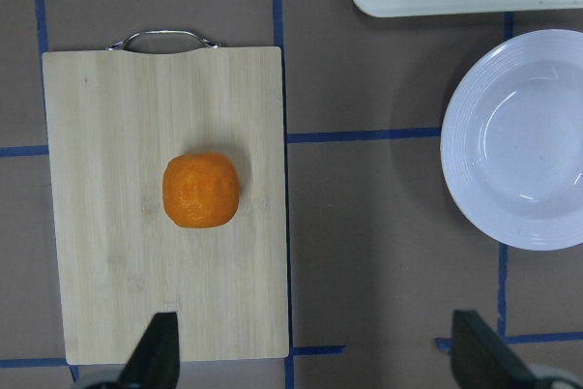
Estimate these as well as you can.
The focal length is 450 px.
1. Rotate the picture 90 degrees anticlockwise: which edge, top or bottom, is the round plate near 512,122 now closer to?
top
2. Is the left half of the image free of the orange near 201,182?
no
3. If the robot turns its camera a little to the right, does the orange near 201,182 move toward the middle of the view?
no
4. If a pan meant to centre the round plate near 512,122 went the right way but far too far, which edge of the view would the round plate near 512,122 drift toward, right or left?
left
